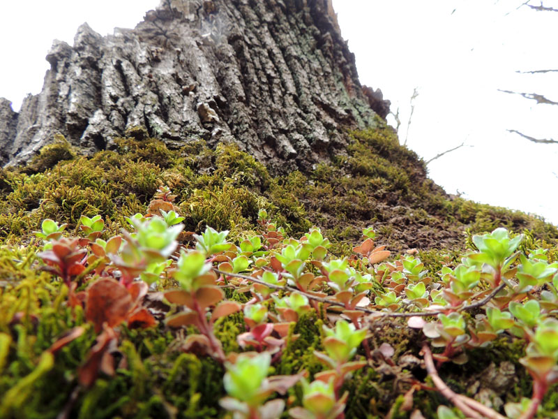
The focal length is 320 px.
The reddish stem at <208, 332> or the twig at <363, 310>, which one's closer?
The reddish stem
Please work out how wide the rosette of leaves at <199, 302> is. Report lengths in millimetres.
22 millimeters
How wide should I open the fingers to get around the brown leaf fragment at <107, 303> in millimetres?
15 millimeters
